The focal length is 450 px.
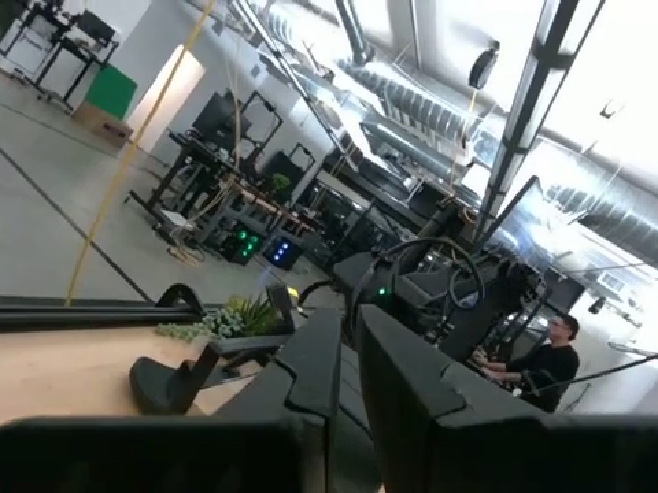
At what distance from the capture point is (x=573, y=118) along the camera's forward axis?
135.61 inches

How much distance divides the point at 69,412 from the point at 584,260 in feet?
15.016

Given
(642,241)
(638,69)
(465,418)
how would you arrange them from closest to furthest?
(465,418), (638,69), (642,241)

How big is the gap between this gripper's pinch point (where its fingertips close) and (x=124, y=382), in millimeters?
467

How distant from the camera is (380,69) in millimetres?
4338

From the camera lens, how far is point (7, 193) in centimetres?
289.7

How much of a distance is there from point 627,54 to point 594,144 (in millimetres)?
1020

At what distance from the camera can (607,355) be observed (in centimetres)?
422.9

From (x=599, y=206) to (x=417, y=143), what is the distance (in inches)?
76.53

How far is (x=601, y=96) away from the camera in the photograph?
3079 mm

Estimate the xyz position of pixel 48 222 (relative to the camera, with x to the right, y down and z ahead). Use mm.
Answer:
(-1919, -165, 2937)

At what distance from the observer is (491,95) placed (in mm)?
3883

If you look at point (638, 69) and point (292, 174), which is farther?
point (292, 174)

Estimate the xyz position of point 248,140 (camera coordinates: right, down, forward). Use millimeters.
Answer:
(-918, -1206, 5009)

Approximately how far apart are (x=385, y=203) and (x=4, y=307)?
482.7 centimetres

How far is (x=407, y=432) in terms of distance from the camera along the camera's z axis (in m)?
0.070

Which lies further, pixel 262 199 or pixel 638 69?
pixel 262 199

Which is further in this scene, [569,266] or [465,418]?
[569,266]

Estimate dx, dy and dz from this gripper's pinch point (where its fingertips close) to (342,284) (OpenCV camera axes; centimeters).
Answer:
(0.8, 2.3, 40.1)

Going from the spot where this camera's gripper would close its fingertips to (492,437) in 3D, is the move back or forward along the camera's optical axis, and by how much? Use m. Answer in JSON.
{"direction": "back", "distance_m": 0.064}

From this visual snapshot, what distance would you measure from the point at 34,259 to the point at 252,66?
3.576 metres

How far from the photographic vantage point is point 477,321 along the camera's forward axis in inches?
28.74

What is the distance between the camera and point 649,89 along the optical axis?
2770 millimetres

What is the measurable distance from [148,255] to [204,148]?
4.930 feet

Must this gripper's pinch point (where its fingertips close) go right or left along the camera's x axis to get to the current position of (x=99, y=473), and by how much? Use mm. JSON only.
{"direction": "left", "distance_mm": 25}

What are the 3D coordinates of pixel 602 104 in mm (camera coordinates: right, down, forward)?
(1885, -981, 3122)

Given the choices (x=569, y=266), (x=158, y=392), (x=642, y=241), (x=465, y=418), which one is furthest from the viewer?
(x=569, y=266)
